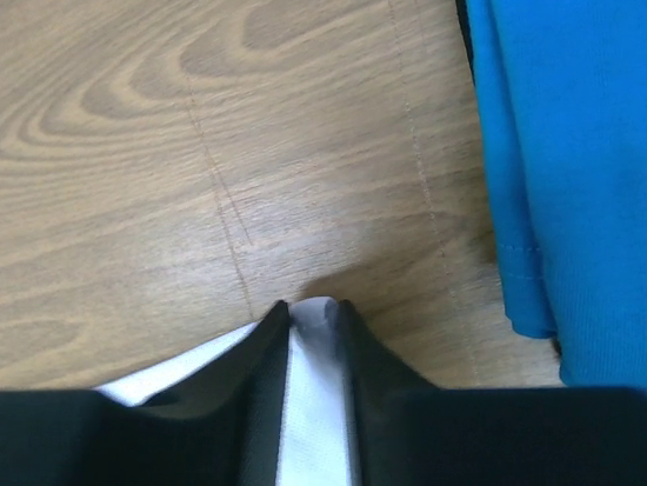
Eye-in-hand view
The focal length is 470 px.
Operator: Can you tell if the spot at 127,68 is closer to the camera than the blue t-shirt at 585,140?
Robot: no
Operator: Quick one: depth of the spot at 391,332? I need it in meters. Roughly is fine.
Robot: 0.15m
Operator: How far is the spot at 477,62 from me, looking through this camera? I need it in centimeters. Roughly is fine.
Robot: 10cm
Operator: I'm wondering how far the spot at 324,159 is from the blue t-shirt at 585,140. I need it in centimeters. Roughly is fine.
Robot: 8cm
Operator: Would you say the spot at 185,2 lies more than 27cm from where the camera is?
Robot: no
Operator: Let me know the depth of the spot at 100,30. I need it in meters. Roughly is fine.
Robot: 0.16m
